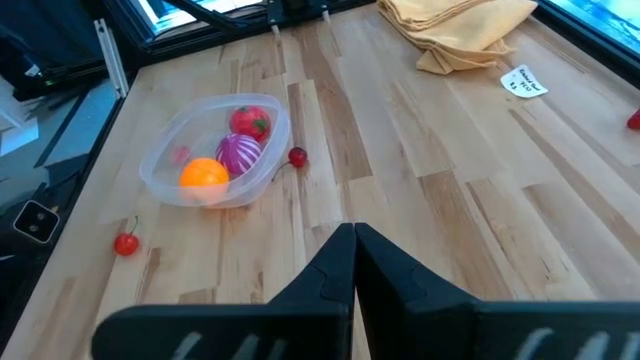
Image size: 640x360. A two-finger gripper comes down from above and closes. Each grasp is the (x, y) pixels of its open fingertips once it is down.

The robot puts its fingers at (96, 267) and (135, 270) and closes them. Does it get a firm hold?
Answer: No

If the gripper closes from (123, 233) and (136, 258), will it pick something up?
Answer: Yes

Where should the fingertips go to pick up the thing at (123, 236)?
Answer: [[112, 262], [144, 231]]

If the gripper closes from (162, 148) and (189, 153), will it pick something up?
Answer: Yes

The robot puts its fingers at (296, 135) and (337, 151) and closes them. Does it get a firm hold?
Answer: No

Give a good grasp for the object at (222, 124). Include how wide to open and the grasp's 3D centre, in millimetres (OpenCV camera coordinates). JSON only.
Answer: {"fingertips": [[243, 146], [293, 118]], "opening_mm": 75, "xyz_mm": [-73, -63, 421]}

